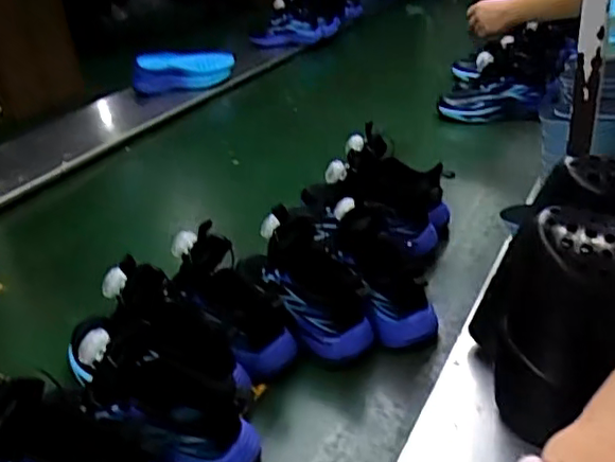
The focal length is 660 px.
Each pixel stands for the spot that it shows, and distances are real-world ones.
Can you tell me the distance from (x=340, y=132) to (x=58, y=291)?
2.045 ft

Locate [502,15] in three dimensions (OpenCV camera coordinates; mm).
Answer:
(364, -404, 1227)

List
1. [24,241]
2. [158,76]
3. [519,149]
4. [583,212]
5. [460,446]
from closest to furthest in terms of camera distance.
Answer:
[583,212] < [460,446] < [24,241] < [519,149] < [158,76]

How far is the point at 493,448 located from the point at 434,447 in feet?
0.17

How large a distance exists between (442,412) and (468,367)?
7.4 cm

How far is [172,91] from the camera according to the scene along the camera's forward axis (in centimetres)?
146.2

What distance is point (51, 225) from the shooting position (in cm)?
114.6

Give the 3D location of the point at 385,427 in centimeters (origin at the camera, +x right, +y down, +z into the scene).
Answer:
(7.1, 17.9, 59.7)

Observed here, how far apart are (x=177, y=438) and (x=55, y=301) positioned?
0.69 metres

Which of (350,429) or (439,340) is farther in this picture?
(439,340)

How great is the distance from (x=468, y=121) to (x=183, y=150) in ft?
1.87

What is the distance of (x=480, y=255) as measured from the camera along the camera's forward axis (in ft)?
2.73

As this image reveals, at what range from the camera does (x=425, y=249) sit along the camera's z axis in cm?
84.1

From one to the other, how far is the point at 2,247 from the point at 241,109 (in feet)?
1.90

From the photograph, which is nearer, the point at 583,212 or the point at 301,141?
the point at 583,212

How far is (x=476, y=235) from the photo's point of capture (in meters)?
0.87

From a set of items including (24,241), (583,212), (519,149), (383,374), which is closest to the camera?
(583,212)

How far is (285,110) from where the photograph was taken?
1.40 metres

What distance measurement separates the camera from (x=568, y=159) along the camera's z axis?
1.665ft

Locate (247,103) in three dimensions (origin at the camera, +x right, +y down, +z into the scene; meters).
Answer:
(-0.133, -0.283, 1.453)

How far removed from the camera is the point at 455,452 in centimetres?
53.7

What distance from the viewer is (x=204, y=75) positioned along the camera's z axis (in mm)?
1469

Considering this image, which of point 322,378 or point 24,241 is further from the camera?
point 24,241
